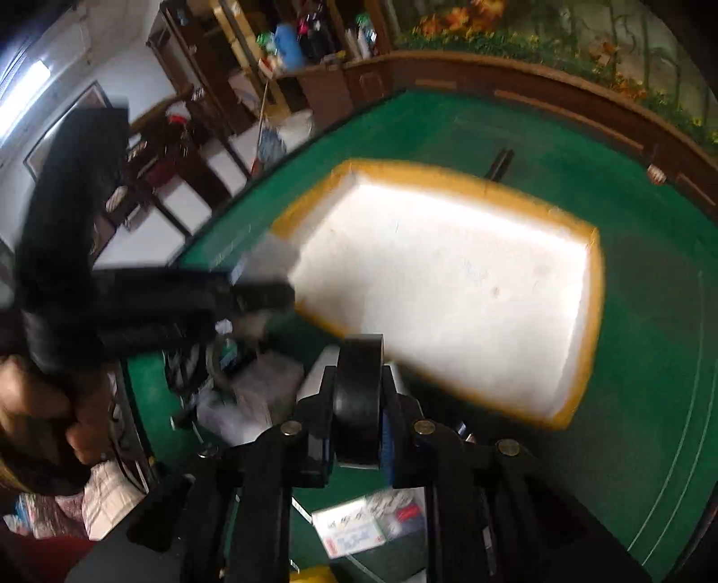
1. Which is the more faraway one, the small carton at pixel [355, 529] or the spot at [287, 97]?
The spot at [287, 97] sits farther back.
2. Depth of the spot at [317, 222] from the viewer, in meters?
Depth: 0.292 meters.
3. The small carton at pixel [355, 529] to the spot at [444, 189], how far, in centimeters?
approx 30.2 centimeters
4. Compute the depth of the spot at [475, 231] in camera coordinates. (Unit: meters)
The spot at [475, 231] sits about 0.228 meters away.
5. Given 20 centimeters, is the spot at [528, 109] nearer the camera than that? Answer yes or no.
No
